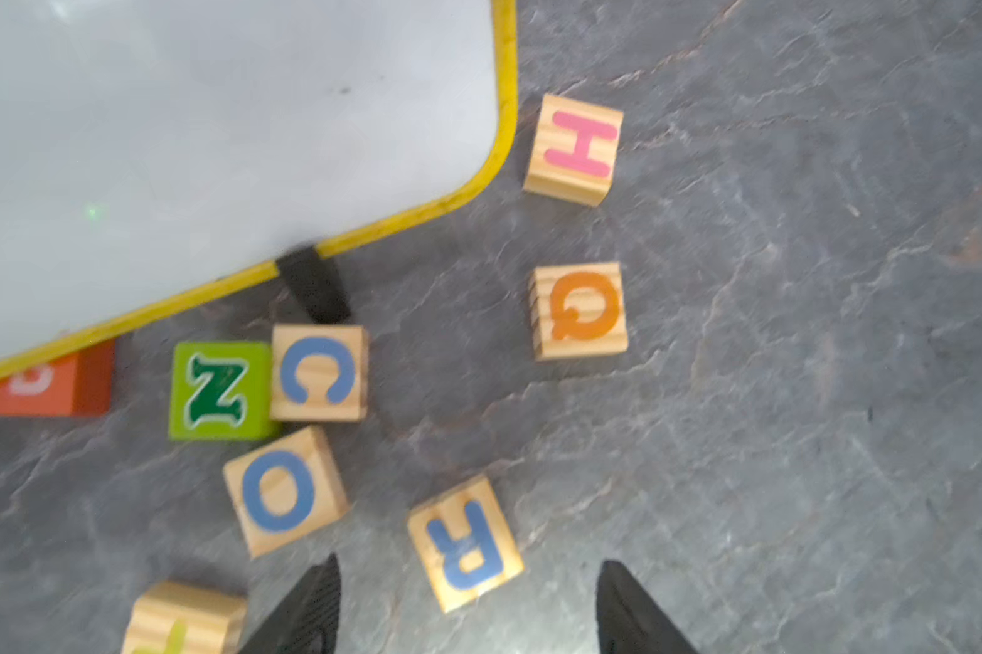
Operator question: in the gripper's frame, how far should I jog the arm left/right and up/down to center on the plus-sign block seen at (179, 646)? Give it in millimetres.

85 millimetres to the left and 48 millimetres down

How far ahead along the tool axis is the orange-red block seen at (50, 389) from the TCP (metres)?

~0.054 metres

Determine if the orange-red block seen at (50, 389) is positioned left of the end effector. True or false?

true

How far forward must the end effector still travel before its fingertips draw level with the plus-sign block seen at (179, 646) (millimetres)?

~15 millimetres

